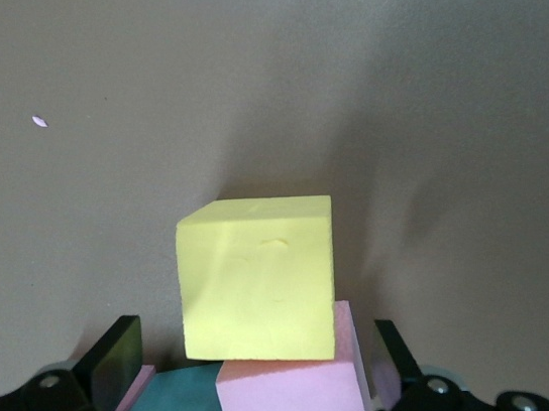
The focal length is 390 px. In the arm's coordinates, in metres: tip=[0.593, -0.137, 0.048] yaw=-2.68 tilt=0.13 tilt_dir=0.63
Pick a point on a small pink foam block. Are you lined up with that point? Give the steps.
Small pink foam block: at (289, 394)
Going straight down, the gripper lands at: (257, 339)
Gap right in the picture ≈ 0.014 m
Gap up in the picture ≈ -0.021 m
Picture right, in the arm's axes = (cos(yaw), sin(yaw)) = (cos(-2.68), sin(-2.68)) = (-0.895, -0.445)
Picture up, in the arm's axes = (-sin(yaw), cos(yaw)) = (0.445, -0.895)
Move = gap right · picture right + gap up · picture up = 0.014 · (-0.895, -0.445) + (-0.021) · (0.445, -0.895) = (-0.022, 0.013) m
Goal = tip + move = (0.593, -0.137) + (-0.022, 0.013) = (0.571, -0.124) m
Length of the move = √((-0.022)² + 0.013²) = 0.026 m
Lined up (within 0.02 m)? 0.026 ≥ 0.02, so no
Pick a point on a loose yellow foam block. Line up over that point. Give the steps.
Loose yellow foam block: at (256, 278)
Going straight down, the gripper lands at: (257, 339)
Gap right in the picture ≈ 0.002 m
Gap up in the picture ≈ 0.029 m
Picture right, in the arm's axes = (cos(yaw), sin(yaw)) = (cos(-2.68), sin(-2.68)) = (-0.895, -0.445)
Picture up, in the arm's axes = (-sin(yaw), cos(yaw)) = (0.445, -0.895)
Move = gap right · picture right + gap up · picture up = 0.002 · (-0.895, -0.445) + 0.029 · (0.445, -0.895) = (0.011, -0.027) m
Goal = tip + move = (0.593, -0.137) + (0.011, -0.027) = (0.604, -0.164) m
Length of the move = √(0.011² + (-0.027)²) = 0.029 m
Already lined up (within 0.02 m)? 0.029 ≥ 0.02, so no
